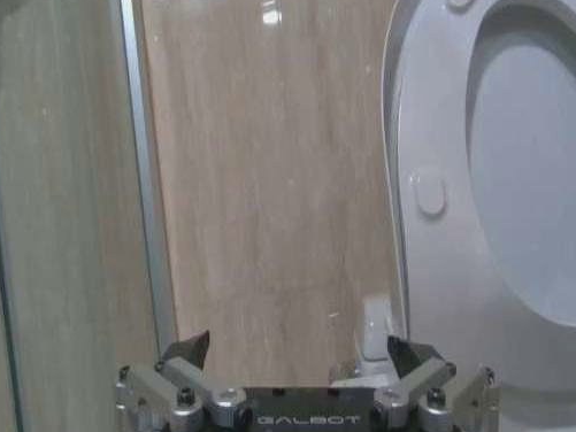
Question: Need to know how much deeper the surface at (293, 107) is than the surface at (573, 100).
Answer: 29.8 cm

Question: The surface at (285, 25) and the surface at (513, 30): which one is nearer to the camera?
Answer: The surface at (513, 30)

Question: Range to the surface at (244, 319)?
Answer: 75.0 cm

